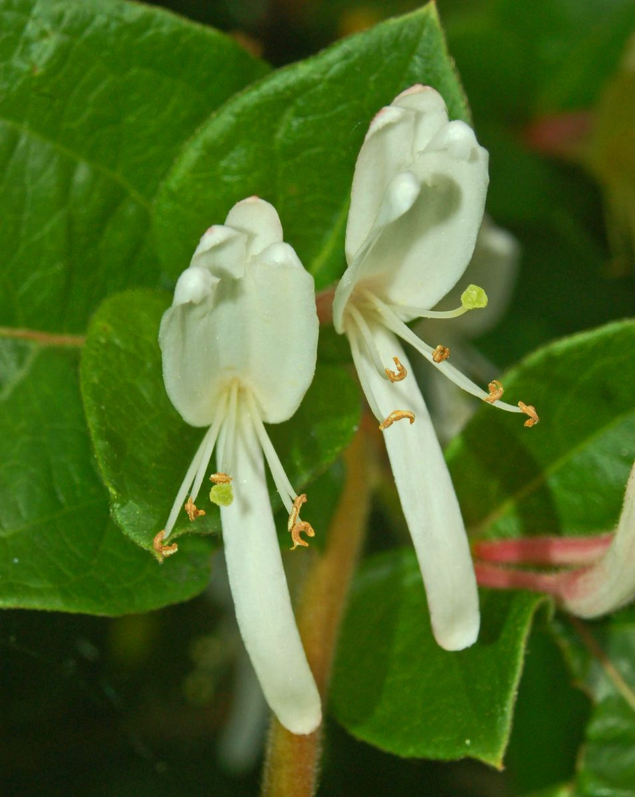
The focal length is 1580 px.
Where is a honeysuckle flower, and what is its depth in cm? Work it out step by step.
Pixel: (404, 288)
Endpoints: (404, 93), (444, 647)
Size in the image = √((444 − 404)² + (647 − 93)²) = 555 px
Real size ≈ 3.2 cm
Depth = focal length × real size / size in the image = 1580 × 3.2 / 555 = 9.1 cm
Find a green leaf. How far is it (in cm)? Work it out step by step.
Pixel: (163, 433)
Endpoints: (84, 397), (335, 455)
Size in the image = √((335 − 84)² + (455 − 397)²) = 258 px
Real size ≈ 1.5 cm
Depth = focal length × real size / size in the image = 1580 × 1.5 / 258 = 9.2 cm
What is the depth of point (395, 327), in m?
0.093
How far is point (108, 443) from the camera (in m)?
0.089
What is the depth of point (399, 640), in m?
0.101
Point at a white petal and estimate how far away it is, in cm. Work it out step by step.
Pixel: (427, 504)
Endpoints: (382, 329), (463, 647)
Size in the image = √((463 − 382)² + (647 − 329)²) = 328 px
Real size ≈ 1.9 cm
Depth = focal length × real size / size in the image = 1580 × 1.9 / 328 = 9.2 cm
